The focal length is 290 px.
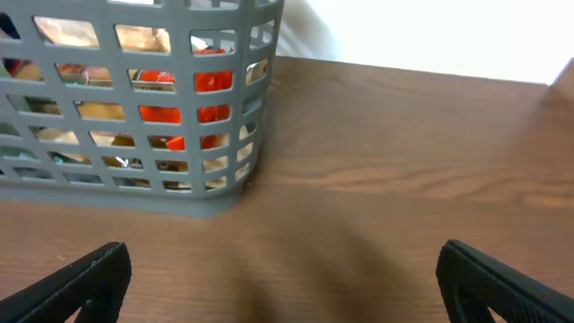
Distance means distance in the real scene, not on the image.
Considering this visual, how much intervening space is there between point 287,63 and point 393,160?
0.958 feet

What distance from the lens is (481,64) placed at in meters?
0.578

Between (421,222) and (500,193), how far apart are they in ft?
0.403

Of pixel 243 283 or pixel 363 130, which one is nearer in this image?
pixel 243 283

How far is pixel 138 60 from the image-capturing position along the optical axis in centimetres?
14.7

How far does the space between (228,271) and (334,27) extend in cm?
47.8

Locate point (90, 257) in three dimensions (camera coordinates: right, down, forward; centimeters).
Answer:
(-5.4, 2.7, 8.0)

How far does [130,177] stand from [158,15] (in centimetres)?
13.1

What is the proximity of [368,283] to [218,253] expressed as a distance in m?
0.124

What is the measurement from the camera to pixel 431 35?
545 mm

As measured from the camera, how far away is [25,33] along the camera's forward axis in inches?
5.40

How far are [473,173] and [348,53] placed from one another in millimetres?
333

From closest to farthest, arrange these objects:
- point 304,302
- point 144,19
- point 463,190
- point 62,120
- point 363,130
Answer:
1. point 144,19
2. point 62,120
3. point 304,302
4. point 463,190
5. point 363,130

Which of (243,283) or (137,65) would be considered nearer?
(137,65)

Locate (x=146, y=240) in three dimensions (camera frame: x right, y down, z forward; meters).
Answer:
(-0.115, 0.067, 0.242)

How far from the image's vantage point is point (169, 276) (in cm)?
22.1

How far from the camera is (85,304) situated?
0.260ft

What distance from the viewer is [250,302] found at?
8.39 inches

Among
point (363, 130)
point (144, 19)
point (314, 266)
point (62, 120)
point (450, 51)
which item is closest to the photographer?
point (144, 19)

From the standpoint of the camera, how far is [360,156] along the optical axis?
35.7cm

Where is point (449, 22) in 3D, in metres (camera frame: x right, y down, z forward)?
(0.303, -0.252, 0.529)

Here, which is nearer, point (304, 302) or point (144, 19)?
point (144, 19)

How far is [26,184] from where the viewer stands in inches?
9.45
